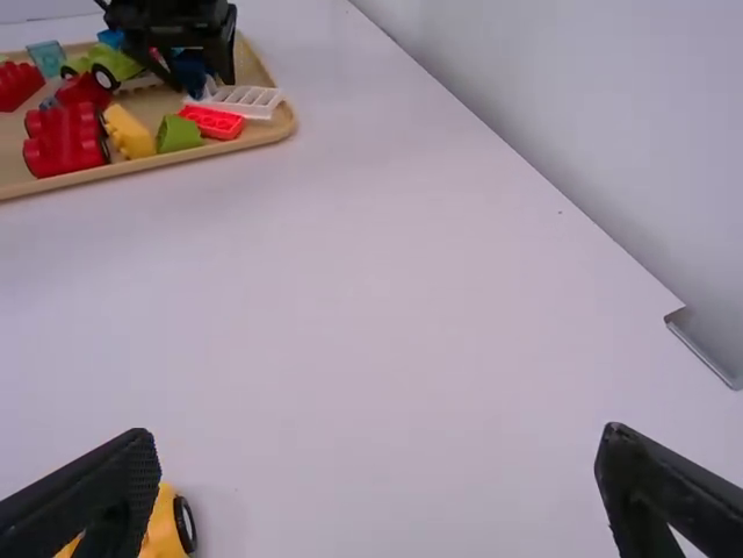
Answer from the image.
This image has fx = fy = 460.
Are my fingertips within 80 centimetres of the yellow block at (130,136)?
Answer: yes
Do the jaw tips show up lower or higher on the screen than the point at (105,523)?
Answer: higher
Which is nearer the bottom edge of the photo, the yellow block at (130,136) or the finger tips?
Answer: the finger tips
